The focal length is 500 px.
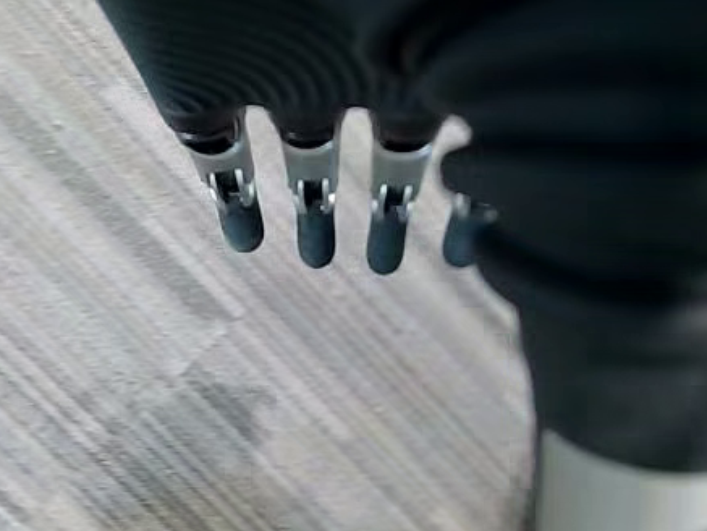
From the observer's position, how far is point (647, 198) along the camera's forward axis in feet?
0.160

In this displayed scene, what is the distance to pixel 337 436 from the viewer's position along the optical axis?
533mm

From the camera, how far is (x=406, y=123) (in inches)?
3.91

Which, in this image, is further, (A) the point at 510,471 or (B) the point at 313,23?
(A) the point at 510,471

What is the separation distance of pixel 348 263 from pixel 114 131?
0.894 ft

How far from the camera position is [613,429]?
0.200ft

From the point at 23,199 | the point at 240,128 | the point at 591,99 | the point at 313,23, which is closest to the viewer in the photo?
the point at 591,99

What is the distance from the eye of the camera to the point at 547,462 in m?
0.071

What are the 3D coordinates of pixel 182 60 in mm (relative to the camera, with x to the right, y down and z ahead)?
(-26, -31, 86)

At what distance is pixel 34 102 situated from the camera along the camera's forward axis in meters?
0.544

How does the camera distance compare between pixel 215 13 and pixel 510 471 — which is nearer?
pixel 215 13

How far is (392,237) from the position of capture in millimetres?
171

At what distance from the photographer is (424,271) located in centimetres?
62.6

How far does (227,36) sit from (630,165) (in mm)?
57

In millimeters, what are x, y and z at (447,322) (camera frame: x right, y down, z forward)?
(116, 71, 614)

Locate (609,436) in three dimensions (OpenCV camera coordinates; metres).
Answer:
(0.034, 0.022, 0.062)

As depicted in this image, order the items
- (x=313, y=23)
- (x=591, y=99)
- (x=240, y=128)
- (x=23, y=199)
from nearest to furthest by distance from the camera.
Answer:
1. (x=591, y=99)
2. (x=313, y=23)
3. (x=240, y=128)
4. (x=23, y=199)

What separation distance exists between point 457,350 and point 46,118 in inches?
19.49

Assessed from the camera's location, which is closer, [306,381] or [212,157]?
[212,157]

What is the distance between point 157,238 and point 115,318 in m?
0.090

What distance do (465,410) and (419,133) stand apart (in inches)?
21.00

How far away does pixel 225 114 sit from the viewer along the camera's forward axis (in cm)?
11.0

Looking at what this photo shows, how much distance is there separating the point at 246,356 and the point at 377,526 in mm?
233
